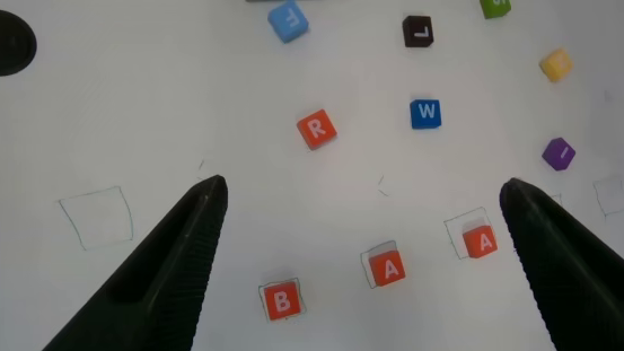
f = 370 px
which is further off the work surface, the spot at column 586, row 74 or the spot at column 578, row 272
spot at column 578, row 272

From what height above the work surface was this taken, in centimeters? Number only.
36.6

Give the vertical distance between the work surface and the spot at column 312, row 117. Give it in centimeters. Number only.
1.7

